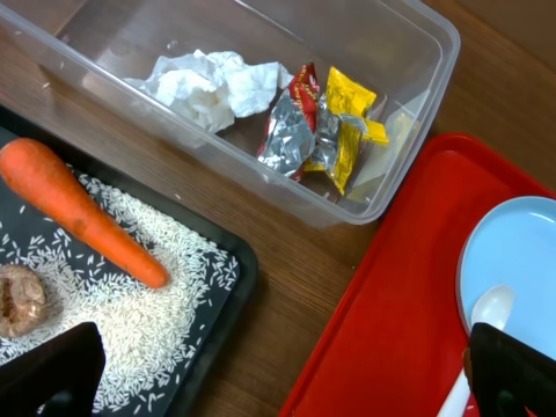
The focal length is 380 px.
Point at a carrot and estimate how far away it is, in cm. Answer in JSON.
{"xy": [36, 174], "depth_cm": 26.3}
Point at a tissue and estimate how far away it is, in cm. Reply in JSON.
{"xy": [216, 88], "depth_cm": 28.5}
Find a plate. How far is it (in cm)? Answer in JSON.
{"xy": [538, 250], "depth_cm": 37.5}
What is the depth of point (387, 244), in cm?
34.6
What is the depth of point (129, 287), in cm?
29.1
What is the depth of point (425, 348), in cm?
33.3
